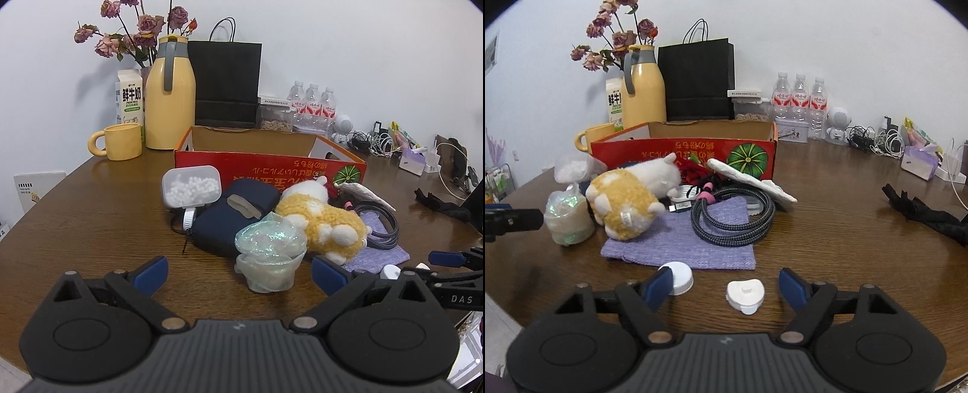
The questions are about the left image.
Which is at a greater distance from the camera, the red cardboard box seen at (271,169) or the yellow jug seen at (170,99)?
the yellow jug

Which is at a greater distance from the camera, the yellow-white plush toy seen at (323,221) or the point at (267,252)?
the yellow-white plush toy seen at (323,221)

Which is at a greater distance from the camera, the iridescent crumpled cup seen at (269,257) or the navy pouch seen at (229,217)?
the navy pouch

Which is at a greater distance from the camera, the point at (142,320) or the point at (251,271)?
the point at (251,271)

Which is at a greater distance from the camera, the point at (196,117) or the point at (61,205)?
the point at (196,117)

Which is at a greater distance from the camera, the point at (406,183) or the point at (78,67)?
the point at (78,67)

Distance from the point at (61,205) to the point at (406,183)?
around 804 millimeters

